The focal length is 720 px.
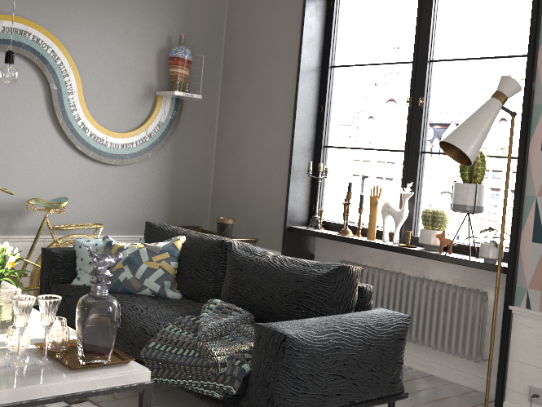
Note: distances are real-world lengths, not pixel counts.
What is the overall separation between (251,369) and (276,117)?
2698mm

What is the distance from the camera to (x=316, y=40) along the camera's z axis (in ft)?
17.2

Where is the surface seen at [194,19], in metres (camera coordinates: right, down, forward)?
(-0.61, -1.47, 5.69)

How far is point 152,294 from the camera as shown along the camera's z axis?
4188 millimetres

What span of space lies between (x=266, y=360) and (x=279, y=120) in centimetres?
274

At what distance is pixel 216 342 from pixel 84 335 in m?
0.88

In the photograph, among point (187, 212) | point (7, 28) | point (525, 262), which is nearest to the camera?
point (525, 262)

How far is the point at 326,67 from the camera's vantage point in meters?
5.29

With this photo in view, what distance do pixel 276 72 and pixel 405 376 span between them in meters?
2.37

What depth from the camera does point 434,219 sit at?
4.42 meters

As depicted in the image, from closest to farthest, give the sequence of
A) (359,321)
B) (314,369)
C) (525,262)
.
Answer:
(314,369), (359,321), (525,262)

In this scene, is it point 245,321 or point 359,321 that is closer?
point 359,321

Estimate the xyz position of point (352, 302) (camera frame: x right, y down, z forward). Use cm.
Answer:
(39, 48, 354)

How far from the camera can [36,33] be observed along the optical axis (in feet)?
15.8

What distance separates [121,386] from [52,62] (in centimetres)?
312

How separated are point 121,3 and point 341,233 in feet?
7.64

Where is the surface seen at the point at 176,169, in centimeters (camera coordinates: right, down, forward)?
(-76, -27, 573)

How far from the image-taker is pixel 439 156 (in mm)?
41191

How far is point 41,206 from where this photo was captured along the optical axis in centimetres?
501

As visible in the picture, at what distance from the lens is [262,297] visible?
369cm

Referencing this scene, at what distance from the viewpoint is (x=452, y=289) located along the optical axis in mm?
4449

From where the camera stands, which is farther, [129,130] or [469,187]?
[129,130]

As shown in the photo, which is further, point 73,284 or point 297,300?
point 73,284
